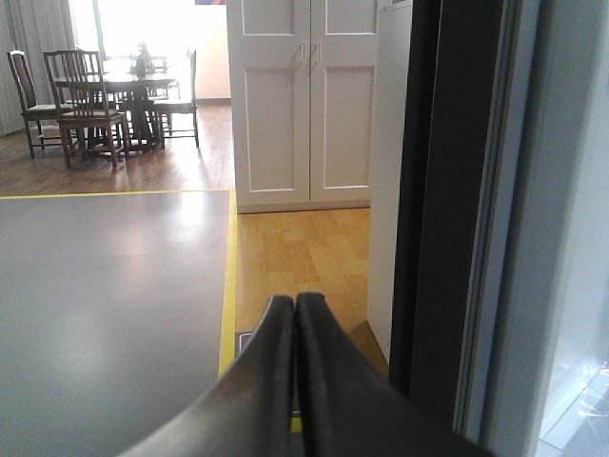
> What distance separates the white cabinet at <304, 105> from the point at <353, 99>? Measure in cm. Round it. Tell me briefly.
Estimated: 29 centimetres.
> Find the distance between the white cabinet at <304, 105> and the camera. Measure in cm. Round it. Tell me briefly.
I'd estimate 278 centimetres.
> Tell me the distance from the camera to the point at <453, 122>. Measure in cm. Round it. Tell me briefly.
That's 27 centimetres.
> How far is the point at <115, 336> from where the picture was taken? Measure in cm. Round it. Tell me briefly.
About 175 centimetres from the camera.
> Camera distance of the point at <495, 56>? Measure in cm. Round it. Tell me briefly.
Maybe 25 centimetres.
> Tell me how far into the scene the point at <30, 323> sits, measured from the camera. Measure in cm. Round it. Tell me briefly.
I'd estimate 185 centimetres.
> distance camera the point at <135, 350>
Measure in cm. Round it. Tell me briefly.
Roughly 166 centimetres from the viewpoint.
